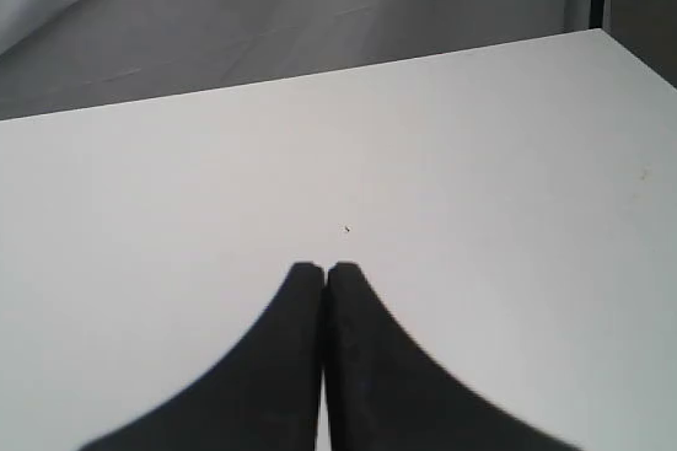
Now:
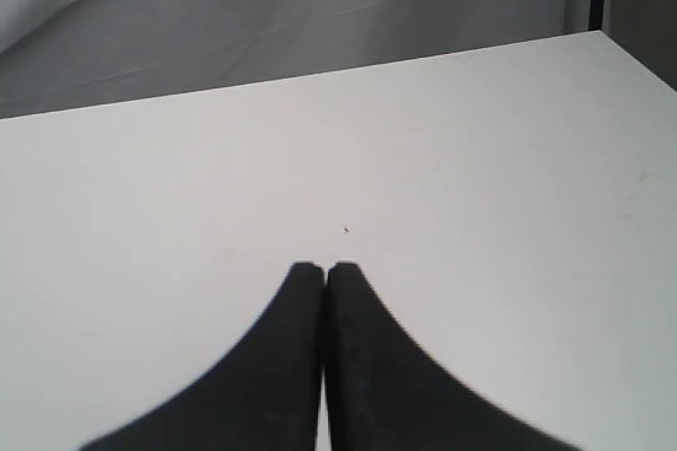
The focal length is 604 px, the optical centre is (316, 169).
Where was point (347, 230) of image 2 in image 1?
[347, 230]
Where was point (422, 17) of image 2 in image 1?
[422, 17]
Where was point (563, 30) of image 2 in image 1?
[563, 28]
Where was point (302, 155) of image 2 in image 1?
[302, 155]
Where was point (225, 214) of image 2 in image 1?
[225, 214]
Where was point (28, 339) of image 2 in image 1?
[29, 340]
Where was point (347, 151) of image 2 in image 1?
[346, 151]
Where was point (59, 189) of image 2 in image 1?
[60, 190]
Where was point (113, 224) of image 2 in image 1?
[114, 224]
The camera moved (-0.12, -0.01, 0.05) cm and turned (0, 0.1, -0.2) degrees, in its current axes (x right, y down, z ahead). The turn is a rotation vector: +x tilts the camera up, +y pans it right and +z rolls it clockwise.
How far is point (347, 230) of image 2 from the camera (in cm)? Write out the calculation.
Same point in image 1: (347, 230)
Lens distortion: small
With the camera's turn undone = (347, 230) rotated by (0, -0.1, 0.2) degrees = (346, 230)
Parallax in x = 346 - 347 = -1 px, too small to triangulate
Estimated depth ≈ 44.1 cm
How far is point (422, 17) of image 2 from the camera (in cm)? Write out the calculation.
Same point in image 1: (422, 17)
Lens distortion: small
With the camera's turn undone = (422, 17) rotated by (0, -0.1, 0.2) degrees = (421, 17)
Parallax in x = 421 - 422 = -1 px, too small to triangulate
Estimated depth ≈ 117.1 cm
